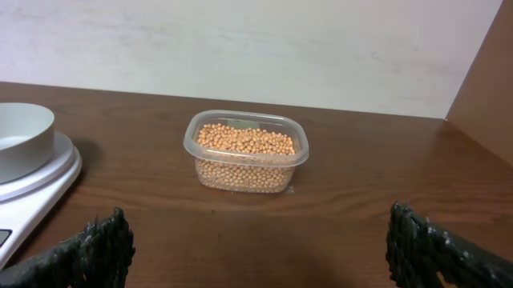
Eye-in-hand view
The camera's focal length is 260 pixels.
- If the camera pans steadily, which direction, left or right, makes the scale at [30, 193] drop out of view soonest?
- right
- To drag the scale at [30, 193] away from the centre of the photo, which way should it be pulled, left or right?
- left
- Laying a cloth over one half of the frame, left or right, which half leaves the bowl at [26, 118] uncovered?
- right
